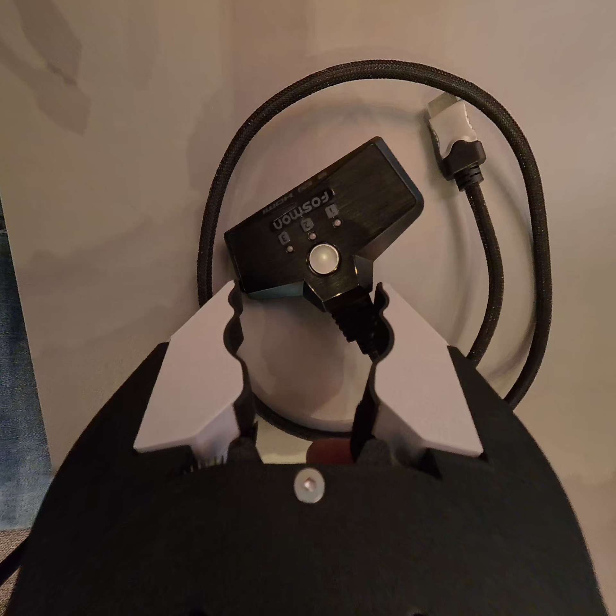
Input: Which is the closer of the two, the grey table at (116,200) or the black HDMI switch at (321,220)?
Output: The black HDMI switch
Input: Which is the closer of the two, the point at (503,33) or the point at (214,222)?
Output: The point at (214,222)
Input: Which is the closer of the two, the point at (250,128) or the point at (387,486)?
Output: The point at (387,486)
